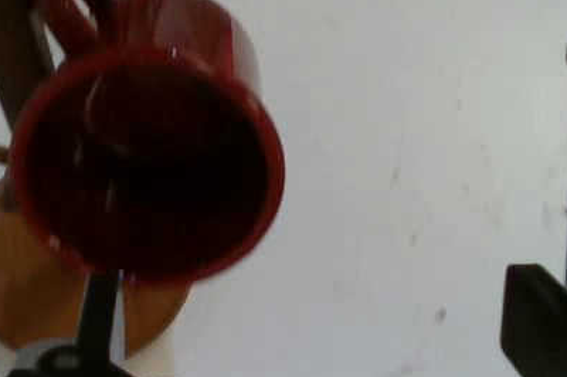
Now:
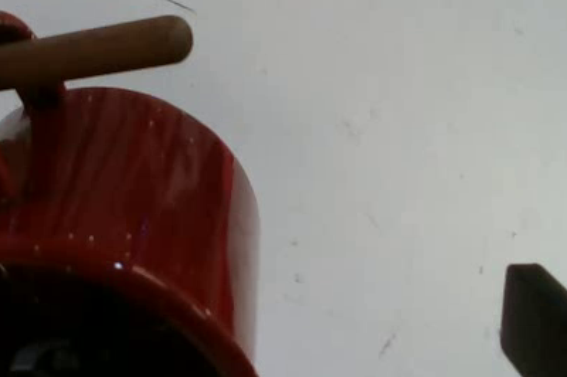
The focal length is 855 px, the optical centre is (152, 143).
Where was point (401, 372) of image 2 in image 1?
[413, 189]
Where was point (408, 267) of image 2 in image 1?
[403, 112]
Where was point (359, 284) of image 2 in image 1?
[367, 133]
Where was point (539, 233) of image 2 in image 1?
[503, 63]
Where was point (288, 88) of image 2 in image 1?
[279, 2]
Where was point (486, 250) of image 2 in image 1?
[463, 85]
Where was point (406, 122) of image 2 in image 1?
[379, 5]
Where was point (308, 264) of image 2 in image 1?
[324, 128]
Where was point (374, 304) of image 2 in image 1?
[382, 145]
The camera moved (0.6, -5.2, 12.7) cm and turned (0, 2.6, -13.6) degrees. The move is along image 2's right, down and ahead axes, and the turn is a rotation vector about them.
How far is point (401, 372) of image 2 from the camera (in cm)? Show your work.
In image 1: (413, 189)
Lens distortion: small
Without the rotation = (413, 189) rotated by (0, -2.6, 13.6) degrees = (354, 243)
Shift in y = 243 − 372 = -129 px
Pixels from centre = 243 − 143 = 100 px
Depth = (focal length × move down − pixels from centre × move ahead) / shift = (855 × (-5.2) − 100 × 12.7) / (-129) = (-4446 − 1270) / (-129) = -5716 / (-129) = 44.3 cm
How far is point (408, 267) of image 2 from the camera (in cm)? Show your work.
In image 1: (403, 112)
Lens distortion: small
Without the rotation = (403, 112) rotated by (0, -2.6, 13.6) degrees = (362, 167)
Shift in y = 167 − 267 = -100 px
Pixels from centre = 167 − 143 = 24 px
Depth = (focal length × move down − pixels from centre × move ahead) / shift = (855 × (-5.2) − 24 × 12.7) / (-100) = (-4446 − 304.8) / (-100) = -4750.8 / (-100) = 47.5 cm
